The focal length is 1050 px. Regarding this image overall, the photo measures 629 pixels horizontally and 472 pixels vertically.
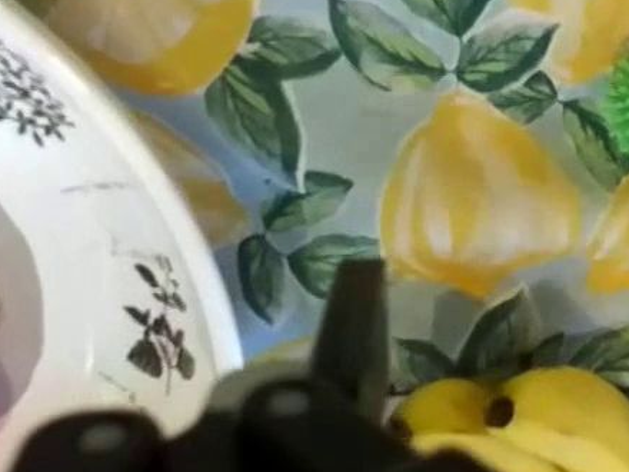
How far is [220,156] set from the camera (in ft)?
1.190

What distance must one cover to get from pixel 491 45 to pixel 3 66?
15.4 cm

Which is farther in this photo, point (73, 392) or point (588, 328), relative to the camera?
point (73, 392)

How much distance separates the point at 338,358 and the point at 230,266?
0.841 ft

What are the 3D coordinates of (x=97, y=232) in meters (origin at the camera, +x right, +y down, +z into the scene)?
(-0.073, -0.002, 0.379)

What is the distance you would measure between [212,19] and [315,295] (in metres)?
0.101

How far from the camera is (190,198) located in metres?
0.380

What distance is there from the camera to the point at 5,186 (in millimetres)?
380

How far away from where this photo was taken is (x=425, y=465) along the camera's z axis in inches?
3.84

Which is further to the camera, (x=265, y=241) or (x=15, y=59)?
(x=265, y=241)

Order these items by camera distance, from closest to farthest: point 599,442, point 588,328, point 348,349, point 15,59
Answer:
point 348,349 → point 15,59 → point 599,442 → point 588,328

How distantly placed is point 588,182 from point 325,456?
258 millimetres

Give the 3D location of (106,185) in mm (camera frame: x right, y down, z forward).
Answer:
(-67, -17, 359)

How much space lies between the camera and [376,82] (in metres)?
0.349

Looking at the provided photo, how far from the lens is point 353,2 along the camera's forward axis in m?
0.339

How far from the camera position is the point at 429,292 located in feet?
1.277

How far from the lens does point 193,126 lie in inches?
14.21

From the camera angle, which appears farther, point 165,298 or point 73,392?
point 73,392

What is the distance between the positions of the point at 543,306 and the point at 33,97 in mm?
189

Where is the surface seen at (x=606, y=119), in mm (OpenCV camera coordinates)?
(99, -40, 346)

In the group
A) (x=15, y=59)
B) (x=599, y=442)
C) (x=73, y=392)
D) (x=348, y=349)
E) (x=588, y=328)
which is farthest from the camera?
(x=73, y=392)

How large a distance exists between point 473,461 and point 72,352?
0.331 meters

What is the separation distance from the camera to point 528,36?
13.17 inches
